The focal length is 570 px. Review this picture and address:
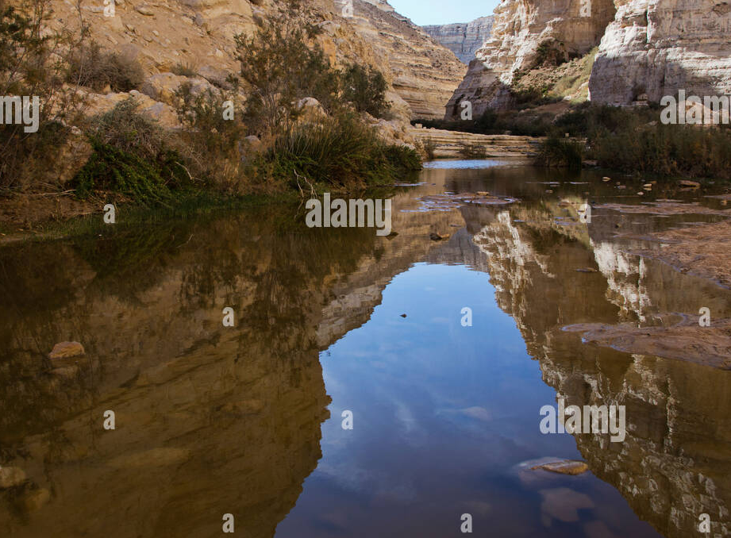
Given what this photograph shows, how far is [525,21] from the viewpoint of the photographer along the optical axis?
5596 cm

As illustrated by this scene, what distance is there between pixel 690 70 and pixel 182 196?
1274 inches

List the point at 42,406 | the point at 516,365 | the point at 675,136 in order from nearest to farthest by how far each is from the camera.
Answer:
the point at 42,406, the point at 516,365, the point at 675,136

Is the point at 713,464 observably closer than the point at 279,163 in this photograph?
Yes

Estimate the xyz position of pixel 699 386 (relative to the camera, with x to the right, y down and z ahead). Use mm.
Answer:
(1470, 513, 2570)

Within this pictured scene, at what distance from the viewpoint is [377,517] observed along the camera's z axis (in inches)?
69.8

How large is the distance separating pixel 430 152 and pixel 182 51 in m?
11.4

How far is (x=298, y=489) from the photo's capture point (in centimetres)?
195

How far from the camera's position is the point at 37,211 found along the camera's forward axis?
6756mm

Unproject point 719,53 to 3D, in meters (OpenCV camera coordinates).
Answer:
(18.91, -11.56, 30.68)

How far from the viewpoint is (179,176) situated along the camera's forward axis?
8725mm

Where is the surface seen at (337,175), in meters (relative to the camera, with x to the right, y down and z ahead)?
(-0.56, -1.84, 11.12)

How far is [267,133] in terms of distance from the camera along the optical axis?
10.6m

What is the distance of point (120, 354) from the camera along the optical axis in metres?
3.03

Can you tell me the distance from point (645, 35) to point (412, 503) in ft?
132

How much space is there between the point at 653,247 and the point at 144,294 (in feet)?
15.3

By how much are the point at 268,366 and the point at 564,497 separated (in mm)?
1546

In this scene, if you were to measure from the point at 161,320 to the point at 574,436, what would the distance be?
2519 mm

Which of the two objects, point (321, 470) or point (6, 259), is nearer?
point (321, 470)

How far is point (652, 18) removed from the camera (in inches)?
1341

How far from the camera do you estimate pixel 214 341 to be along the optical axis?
3.22 meters

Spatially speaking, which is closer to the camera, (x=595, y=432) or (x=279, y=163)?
(x=595, y=432)

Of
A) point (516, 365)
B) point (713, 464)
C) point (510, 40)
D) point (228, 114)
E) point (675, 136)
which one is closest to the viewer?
point (713, 464)
